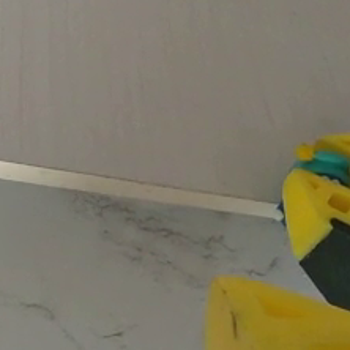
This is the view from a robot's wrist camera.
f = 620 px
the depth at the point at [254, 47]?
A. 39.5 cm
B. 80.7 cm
A
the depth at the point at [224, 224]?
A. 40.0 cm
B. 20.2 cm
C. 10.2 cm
A
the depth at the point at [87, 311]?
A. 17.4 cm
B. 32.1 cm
B
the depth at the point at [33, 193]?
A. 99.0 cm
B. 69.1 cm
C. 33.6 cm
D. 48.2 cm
C
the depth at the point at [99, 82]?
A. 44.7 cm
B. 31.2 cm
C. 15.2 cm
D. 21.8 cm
B
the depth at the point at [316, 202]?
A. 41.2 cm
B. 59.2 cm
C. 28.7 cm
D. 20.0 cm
C
